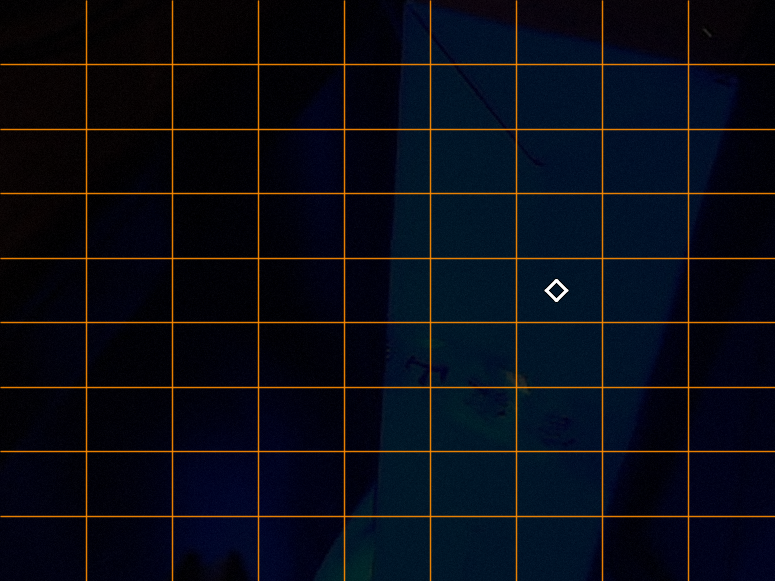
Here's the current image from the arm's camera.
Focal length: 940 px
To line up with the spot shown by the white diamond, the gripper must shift right.
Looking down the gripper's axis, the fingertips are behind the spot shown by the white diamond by 241 mm.
